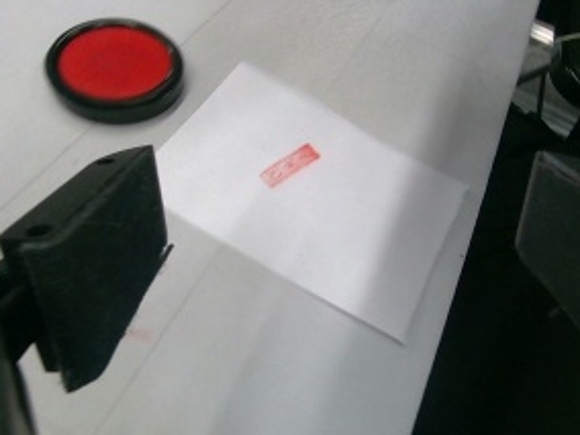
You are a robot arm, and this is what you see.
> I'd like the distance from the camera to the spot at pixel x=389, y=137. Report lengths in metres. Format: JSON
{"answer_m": 0.260}
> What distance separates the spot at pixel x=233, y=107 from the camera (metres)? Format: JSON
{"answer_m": 0.253}
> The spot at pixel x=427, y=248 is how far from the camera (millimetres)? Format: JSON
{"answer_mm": 225}
